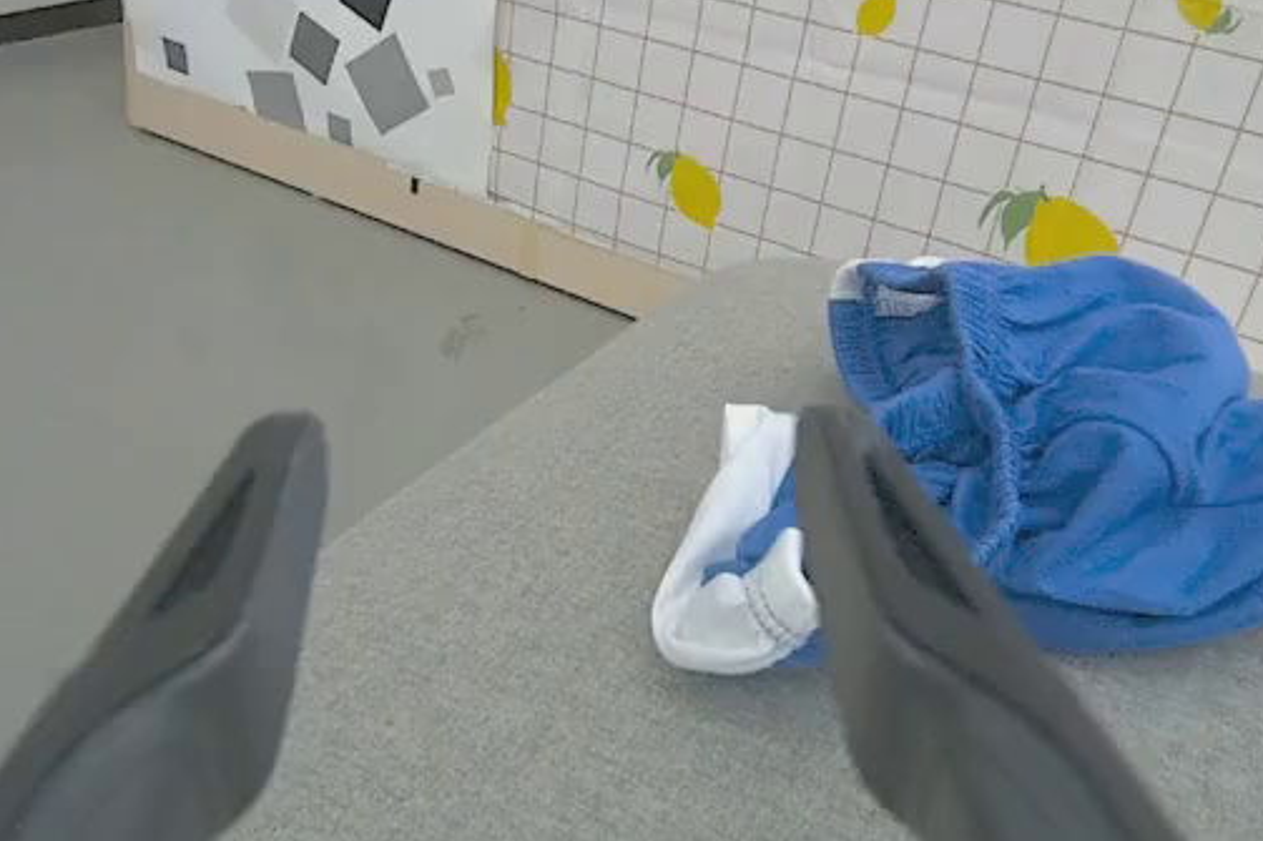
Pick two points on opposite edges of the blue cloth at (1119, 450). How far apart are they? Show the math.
Physical span ≈ 12.0 cm
Opposite edges: (978, 262), (1251, 626)
Span in pixels = √((1251 − 978)² + (626 − 262)²) = 455 px
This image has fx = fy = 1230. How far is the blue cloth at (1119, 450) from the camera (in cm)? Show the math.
Distance = focal length × physical span ÷ span in pixels = 1230 × 12.0 ÷ 455 = 32.4 cm
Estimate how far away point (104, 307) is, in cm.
123.4
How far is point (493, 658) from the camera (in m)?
0.326
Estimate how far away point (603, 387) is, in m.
0.463
